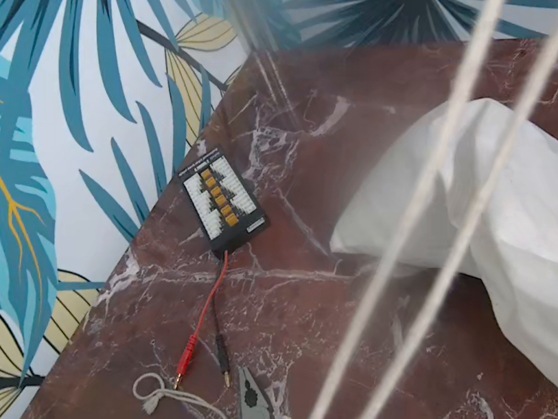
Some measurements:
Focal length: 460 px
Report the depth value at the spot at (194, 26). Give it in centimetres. About 65.8 centimetres.
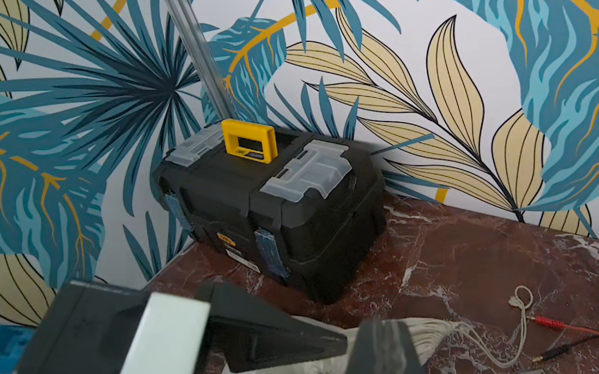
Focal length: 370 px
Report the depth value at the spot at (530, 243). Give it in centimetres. About 55.5 centimetres.
